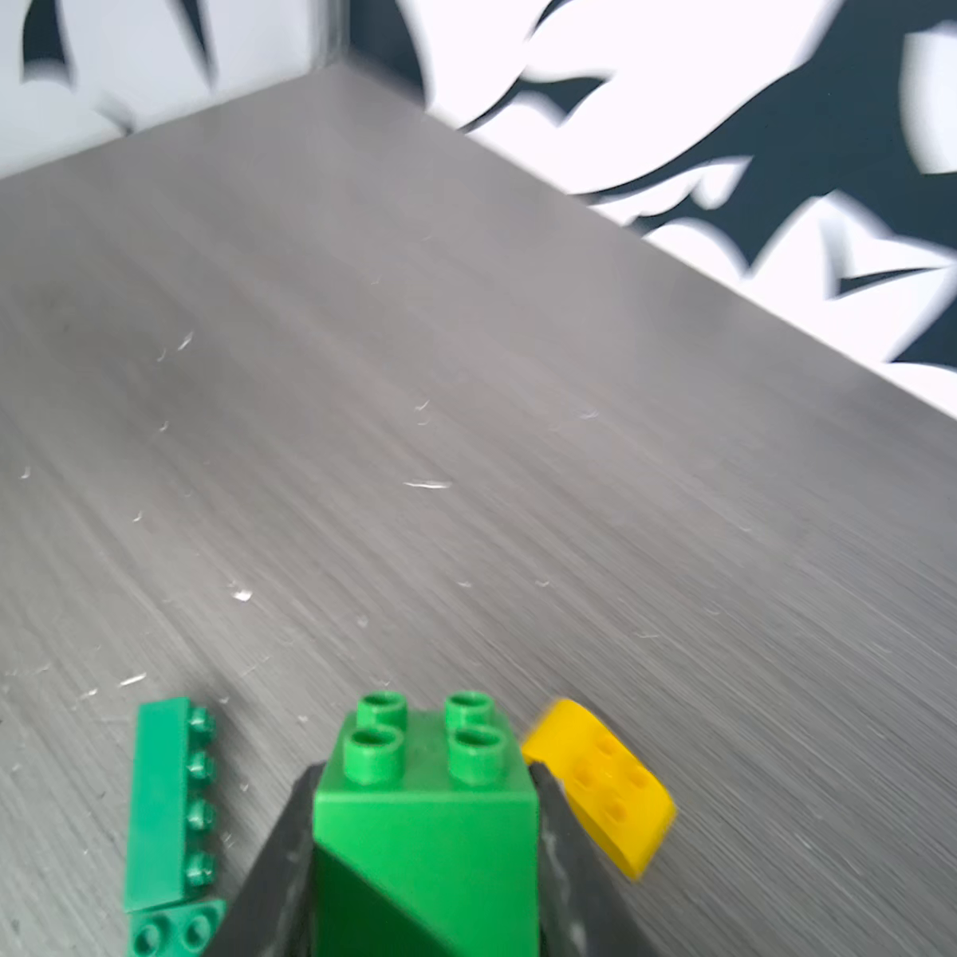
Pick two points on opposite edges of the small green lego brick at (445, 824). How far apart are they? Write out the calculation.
Physical span ≈ 3.2 cm
Opposite edges: (313, 824), (538, 824)
Apparent span = 538 - 313 = 225 px
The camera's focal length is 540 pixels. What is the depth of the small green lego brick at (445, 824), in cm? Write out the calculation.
Distance from the camera = focal length * physical span / apparent span = 540 * 3.2 / 225 = 7.7 cm
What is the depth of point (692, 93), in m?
0.455
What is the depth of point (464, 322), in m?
0.398
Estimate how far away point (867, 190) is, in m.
0.411
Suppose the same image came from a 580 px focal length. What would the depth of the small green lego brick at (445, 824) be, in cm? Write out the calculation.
Distance from the camera = focal length * physical span / apparent span = 580 * 3.2 / 225 = 8.2 cm
